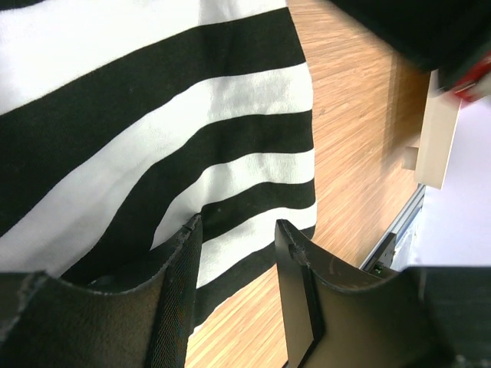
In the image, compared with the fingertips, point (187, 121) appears higher.
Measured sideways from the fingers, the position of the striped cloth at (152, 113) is 3.0 cm left.
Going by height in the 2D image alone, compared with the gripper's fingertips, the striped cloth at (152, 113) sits higher.
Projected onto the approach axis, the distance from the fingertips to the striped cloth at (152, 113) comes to 0.7 cm.
